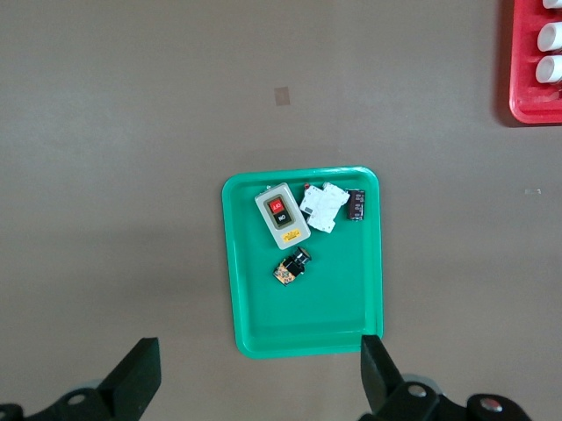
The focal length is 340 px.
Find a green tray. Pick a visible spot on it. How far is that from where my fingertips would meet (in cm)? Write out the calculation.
Where the fingertips would meet: pixel (262, 342), depth ≈ 16.4 cm
Green tray: pixel (302, 338), depth ≈ 62.6 cm
Ahead = object depth - fingertip depth = 62.6 - 16.4 = 46.2 cm
Right of the fingertips ≈ 4.5 cm
Down from the fingertips ≈ 16.6 cm
Distance = sqrt(ahead^2 + right^2 + down^2) = sqrt(46.2^2 + 4.5^2 + 16.6^2) = 49.3 cm
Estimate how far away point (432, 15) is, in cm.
55.5
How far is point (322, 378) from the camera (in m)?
0.65
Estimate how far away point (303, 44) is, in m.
0.56
